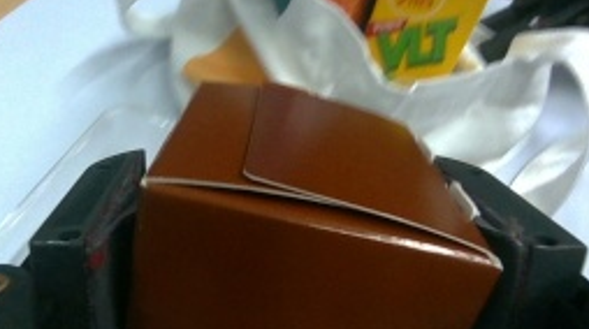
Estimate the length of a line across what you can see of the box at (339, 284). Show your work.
Real size ~ 5.2 cm
Edge pixels: (134, 261), (482, 301)
Size in pixels = sqrt((482 - 134)**2 + (301 - 261)**2) = 350 px
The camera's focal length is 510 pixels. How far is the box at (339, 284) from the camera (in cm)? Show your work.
Distance from the camera = focal length * real size / size in pixels = 510 * 5.2 / 350 = 7.6 cm
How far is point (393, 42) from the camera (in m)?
0.339
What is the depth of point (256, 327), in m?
0.079
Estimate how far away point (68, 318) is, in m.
0.074
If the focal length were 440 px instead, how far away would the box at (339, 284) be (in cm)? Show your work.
Distance from the camera = focal length * real size / size in pixels = 440 * 5.2 / 350 = 6.5 cm
